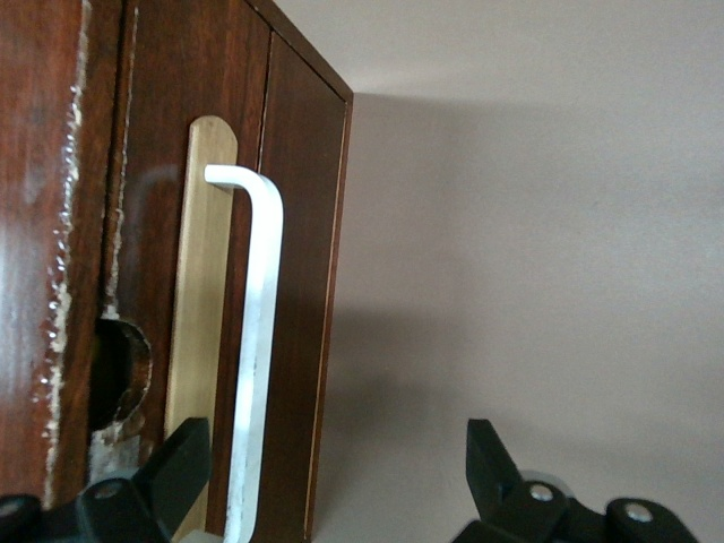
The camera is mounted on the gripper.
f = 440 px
Current distance from fingertips to the white U-shaped handle at (267, 214)? Give it in centimeters. Return JSON.
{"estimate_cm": 9.2}
